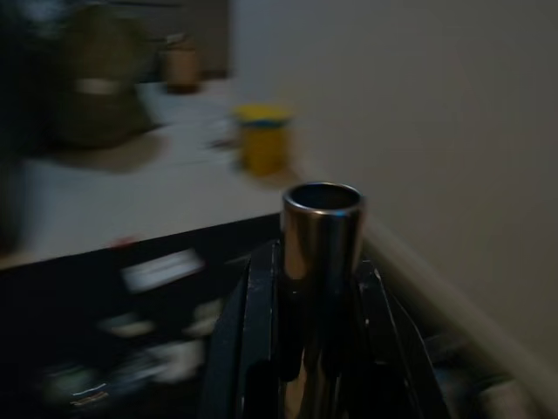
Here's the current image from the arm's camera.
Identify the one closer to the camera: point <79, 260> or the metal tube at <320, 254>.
metal tube at <320, 254>
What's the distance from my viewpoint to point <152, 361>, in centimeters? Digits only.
70.6
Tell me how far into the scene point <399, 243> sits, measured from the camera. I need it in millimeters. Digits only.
945
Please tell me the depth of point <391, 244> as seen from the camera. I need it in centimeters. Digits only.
97.1
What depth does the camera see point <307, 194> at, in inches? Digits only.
3.1
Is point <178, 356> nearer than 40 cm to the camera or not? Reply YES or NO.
NO
